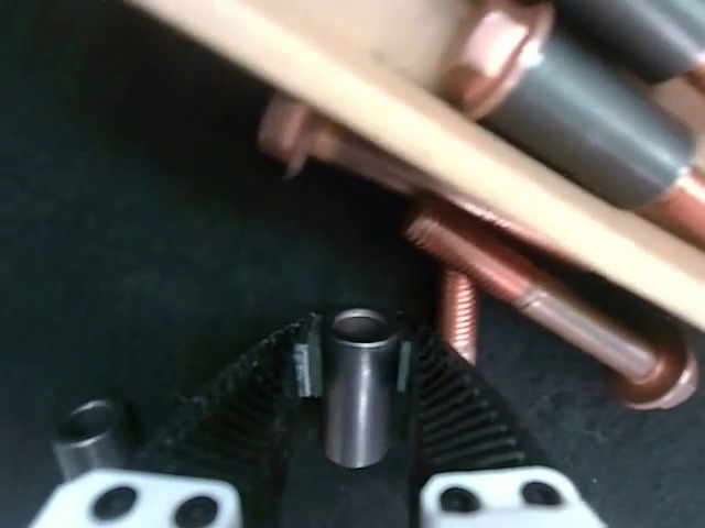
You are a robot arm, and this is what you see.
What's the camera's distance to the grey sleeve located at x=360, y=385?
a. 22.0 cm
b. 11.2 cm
b
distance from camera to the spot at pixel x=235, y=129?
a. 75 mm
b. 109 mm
b
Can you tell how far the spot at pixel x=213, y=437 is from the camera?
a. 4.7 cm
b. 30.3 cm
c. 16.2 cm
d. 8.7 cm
d
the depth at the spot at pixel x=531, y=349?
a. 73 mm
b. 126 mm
b
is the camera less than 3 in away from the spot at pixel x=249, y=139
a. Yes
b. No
b
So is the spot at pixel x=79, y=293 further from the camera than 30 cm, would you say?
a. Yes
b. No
b
